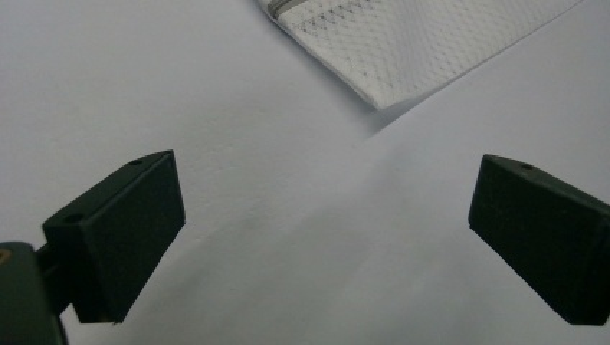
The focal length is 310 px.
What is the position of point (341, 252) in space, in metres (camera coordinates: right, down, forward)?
(0.015, 0.032, 0.125)

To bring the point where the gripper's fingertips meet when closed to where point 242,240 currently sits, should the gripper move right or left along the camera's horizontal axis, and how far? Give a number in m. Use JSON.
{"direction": "left", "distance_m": 0.035}

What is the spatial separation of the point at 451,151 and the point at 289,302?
0.10m

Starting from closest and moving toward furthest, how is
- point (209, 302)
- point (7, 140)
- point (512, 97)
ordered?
point (209, 302)
point (7, 140)
point (512, 97)

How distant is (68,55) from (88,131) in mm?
52

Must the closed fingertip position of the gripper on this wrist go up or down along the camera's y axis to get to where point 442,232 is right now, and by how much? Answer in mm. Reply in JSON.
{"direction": "down", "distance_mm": 23}

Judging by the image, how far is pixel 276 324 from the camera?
0.11 m

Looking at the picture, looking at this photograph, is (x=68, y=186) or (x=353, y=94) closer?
(x=68, y=186)

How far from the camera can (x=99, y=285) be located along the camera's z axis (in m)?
0.06

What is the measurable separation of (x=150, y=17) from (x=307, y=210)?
0.14 m

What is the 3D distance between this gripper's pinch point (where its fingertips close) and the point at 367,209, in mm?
31

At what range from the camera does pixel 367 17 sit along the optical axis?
0.589 ft

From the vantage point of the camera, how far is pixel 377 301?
0.387 ft

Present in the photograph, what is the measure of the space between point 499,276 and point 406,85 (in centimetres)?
9.7

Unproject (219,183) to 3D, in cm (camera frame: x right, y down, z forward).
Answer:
(-3.7, 0.5, 13.5)

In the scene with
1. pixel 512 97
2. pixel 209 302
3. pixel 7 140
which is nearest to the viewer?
pixel 209 302

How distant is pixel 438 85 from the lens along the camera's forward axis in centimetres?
16.5

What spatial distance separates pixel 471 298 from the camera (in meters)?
0.12

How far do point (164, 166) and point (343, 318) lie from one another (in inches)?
3.22

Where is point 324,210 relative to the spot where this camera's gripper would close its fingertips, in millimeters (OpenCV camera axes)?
(-2, 14, 21)

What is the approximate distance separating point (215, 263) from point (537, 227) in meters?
0.10

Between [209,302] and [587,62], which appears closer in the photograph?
[209,302]

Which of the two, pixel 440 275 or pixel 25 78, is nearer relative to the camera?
pixel 440 275

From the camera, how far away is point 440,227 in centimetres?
13.2

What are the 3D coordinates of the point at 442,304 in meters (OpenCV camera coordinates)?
(0.053, 0.050, 0.119)

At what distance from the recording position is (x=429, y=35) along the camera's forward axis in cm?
18.0

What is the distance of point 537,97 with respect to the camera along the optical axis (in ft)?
0.56
